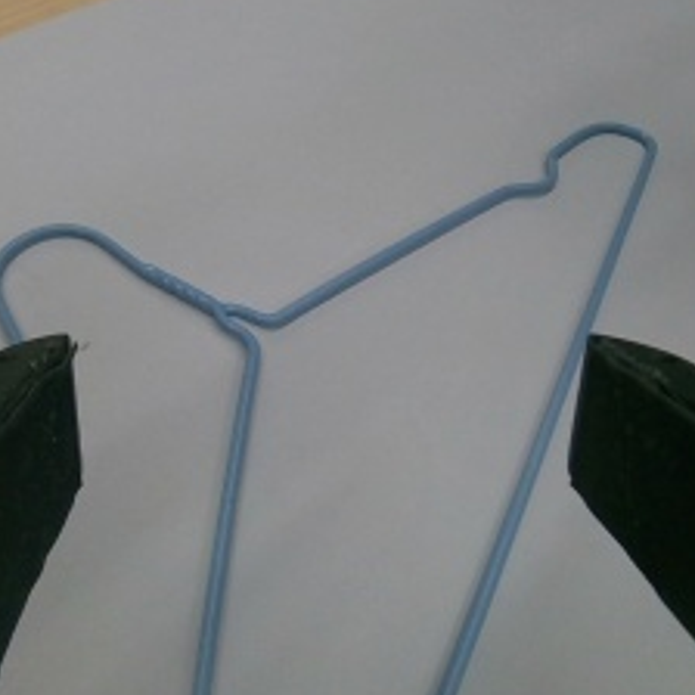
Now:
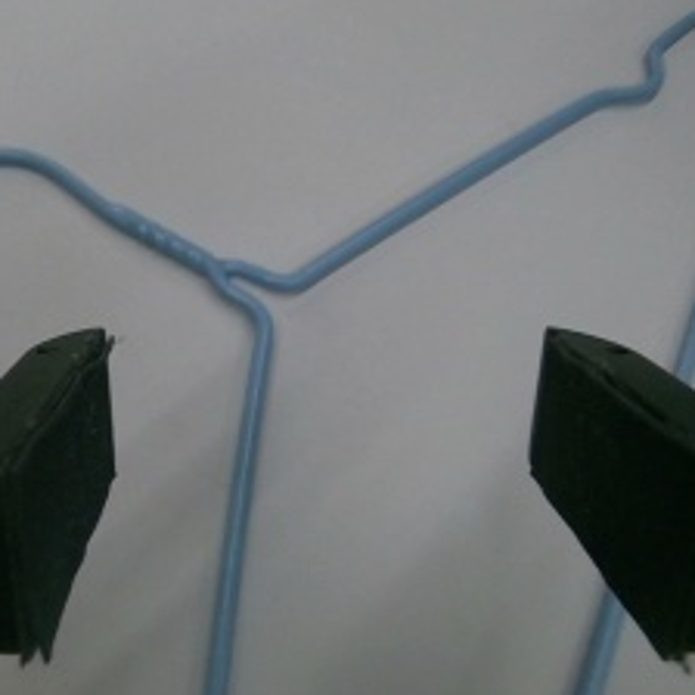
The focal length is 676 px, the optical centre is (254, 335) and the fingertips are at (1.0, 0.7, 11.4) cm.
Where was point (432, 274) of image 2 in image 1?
[382, 317]
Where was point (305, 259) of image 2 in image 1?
[286, 302]
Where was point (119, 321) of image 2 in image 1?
[145, 351]
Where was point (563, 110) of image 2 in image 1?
[481, 198]
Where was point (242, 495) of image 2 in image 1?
[230, 497]
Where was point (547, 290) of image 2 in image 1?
[470, 333]
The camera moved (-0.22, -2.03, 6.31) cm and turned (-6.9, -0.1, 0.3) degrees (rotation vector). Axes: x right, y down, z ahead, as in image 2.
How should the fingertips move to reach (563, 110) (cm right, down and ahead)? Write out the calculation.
In image 1: (481, 198)
Lens distortion: small
Corrected for the turn = (481, 198) rotated by (6.9, 0.1, -0.3) degrees = (489, 109)
Parallax in x = 489 - 563 = -74 px
Pixels from centre = 489 - 254 = 235 px
Depth = (focal length × move right - pixels from centre × move ahead) / parallax = (676 × (-0.22) - 235 × 6.31) / (-74) = (-148.72 - 1482.85) / (-74) = -1631.57 / (-74) = 22.0 cm
Right of the camera = (x - centre x) × depth / focal length = (563 - 254) × 22.0 / 676 = 10.1 cm
Down from the camera = (y - centre y) × depth / focal length = (110 - 335) × 22.0 / 676 = -7.3 cm
Offset = (right, down, depth) - fingertips = (10.1, -7.3, 22.0) - (1.0, 0.7, 11.4) = (9.1, -8.0, 10.6) cm
Would the fingertips close on that exact spot? no
